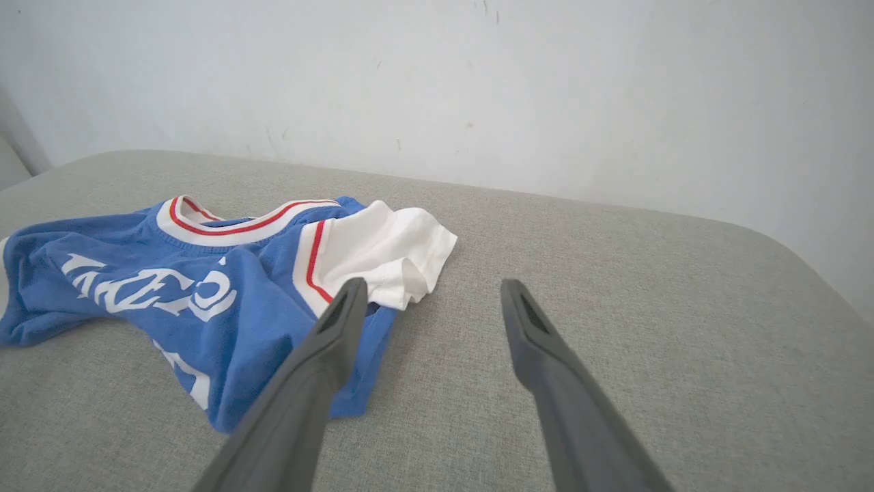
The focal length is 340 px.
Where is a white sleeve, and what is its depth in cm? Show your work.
Pixel: (386, 247)
Edges: (295, 261), (451, 250)
Span in the image = √((451 - 295)² + (261 - 250)²) = 156 px
Actual span ≈ 12.8 cm
Depth = focal length × actual span / span in the image = 340 × 12.8 / 156 = 27.9 cm
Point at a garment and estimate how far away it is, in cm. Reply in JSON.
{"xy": [222, 284], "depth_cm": 19.6}
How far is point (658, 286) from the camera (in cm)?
28.7
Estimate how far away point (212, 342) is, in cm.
17.8
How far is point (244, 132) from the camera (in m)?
0.641
